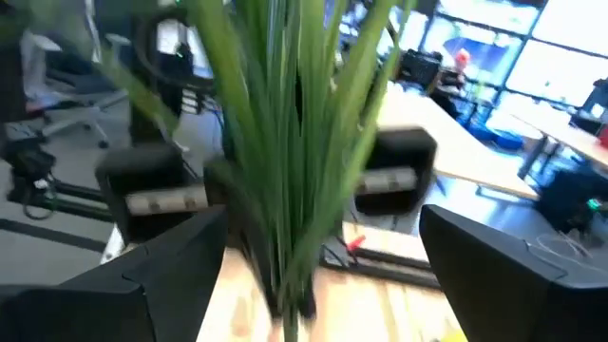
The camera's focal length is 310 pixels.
Measured in 3D, the distance from the point at (123,140) to the point at (515,152) is 15ft.
The estimated depth of the point at (73,161) from the camera is 7ft.
Seen from the camera, the point at (515,152) lies at a depth of 13ft.
Measured from the camera, the closer of the point at (46,73) and the point at (475,294) is the point at (475,294).
The depth of the point at (95,230) is 5ft.
In camera coordinates, the point at (87,102) has a depth of 8ft.
In camera coordinates, the point at (123,140) has a depth of 8ft.
